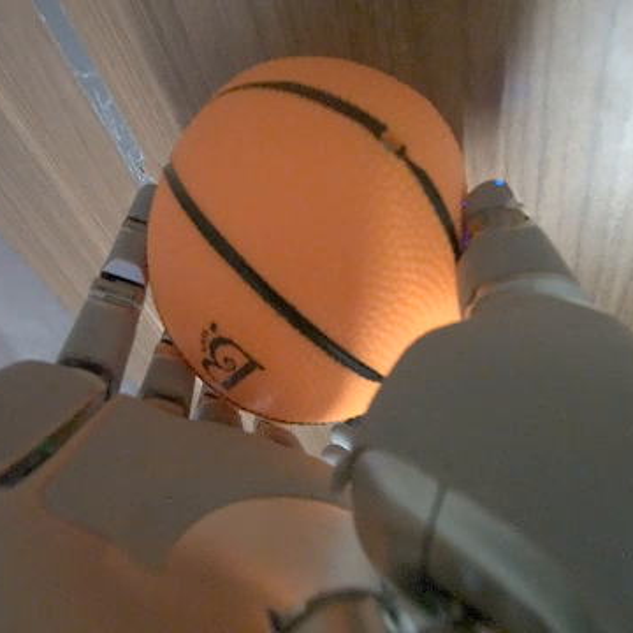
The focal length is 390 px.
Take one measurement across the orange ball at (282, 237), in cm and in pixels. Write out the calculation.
Physical size ≈ 8.3 cm
Edge pixels: (148, 230), (457, 248)
Size in pixels = √((457 - 148)² + (248 - 230)²) = 310 px
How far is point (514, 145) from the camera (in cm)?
13.8
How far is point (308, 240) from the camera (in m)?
0.095
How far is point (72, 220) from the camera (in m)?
0.323
